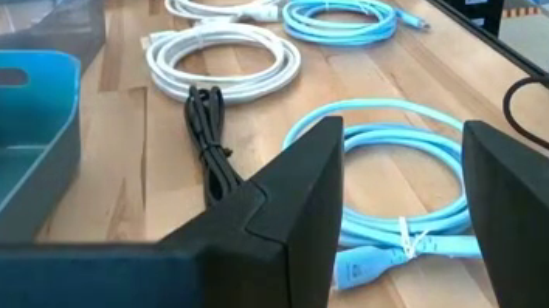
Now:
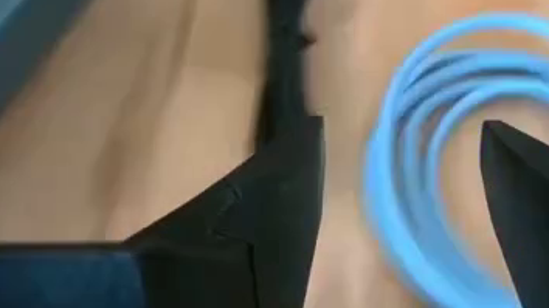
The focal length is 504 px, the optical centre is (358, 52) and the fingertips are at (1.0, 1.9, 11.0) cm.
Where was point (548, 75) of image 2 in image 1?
[384, 127]
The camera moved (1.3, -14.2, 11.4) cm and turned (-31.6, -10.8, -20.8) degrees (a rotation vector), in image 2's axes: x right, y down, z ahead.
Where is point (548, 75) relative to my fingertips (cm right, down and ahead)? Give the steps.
Same point in image 1: (384, 127)
Lens distortion: small
Corrected for the turn = (384, 127) rotated by (31.6, 10.8, 20.8) degrees = (510, -135)
Parallax in y = -135 - 75 = -210 px
Pixels from centre = -135 - 52 = -187 px
Depth = (focal length × move down - pixels from centre × move ahead) / parallax = (504 × (-14.2) - (-187) × 11.4) / (-210) = (-7156.8 - (-2131.8)) / (-210) = -5025 / (-210) = 23.9 cm
Right of the camera = (x - centre x) × depth / focal length = (548 - 358) × 23.9 / 504 = 9.0 cm
Down from the camera = (y - centre y) × depth / focal length = (75 - 52) × 23.9 / 504 = 1.1 cm
From the fingertips = (right, down, depth) - fingertips = (9.0, 1.1, 23.9) - (1.0, 1.9, 11.0) = (8.0, -0.8, 12.9) cm
Would closing now pinch that exact spot? no
